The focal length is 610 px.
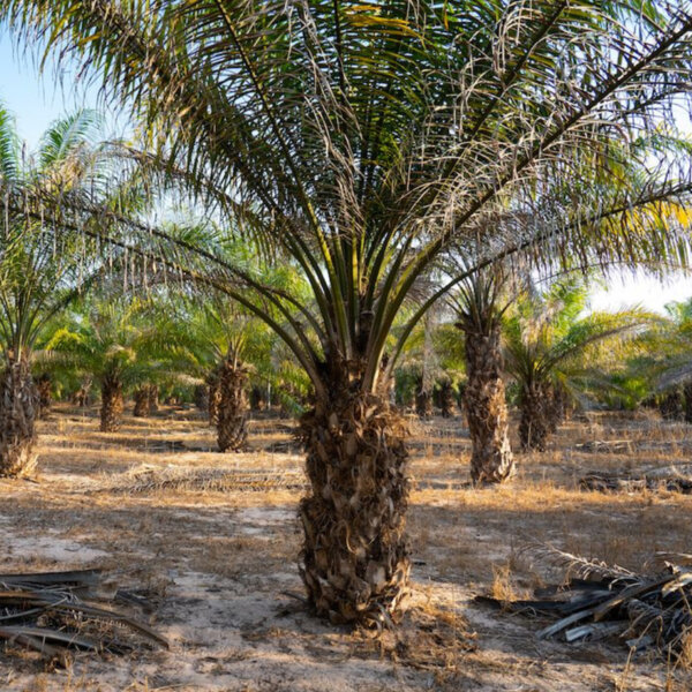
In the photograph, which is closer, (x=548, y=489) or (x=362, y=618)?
(x=362, y=618)

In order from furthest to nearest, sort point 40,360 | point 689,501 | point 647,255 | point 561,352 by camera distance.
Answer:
point 40,360
point 561,352
point 689,501
point 647,255

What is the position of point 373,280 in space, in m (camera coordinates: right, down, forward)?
(0.22, -0.52, 4.94)

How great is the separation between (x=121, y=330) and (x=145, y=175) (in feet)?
45.2

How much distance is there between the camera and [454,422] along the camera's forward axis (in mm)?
30391

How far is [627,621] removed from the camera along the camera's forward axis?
4.46 meters

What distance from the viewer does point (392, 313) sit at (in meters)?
4.73

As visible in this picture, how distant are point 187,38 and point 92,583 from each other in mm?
3867

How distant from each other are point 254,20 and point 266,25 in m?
0.66

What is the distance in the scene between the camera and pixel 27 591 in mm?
4137

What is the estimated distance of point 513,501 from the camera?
32.2ft

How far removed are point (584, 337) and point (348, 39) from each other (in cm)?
1350

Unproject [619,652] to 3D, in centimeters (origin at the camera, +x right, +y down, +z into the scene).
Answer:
(186, 208, 416)

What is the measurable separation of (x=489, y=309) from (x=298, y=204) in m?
7.25

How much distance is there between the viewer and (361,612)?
443 centimetres

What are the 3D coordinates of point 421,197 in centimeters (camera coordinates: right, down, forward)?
(55, -107, 445)

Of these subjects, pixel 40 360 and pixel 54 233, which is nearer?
pixel 54 233

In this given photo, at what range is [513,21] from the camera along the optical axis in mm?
3604

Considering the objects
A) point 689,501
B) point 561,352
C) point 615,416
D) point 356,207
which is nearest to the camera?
point 356,207

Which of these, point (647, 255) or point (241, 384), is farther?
point (241, 384)

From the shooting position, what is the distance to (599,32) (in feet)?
11.6

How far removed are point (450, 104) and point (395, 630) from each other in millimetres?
3901

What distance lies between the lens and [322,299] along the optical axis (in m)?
4.90
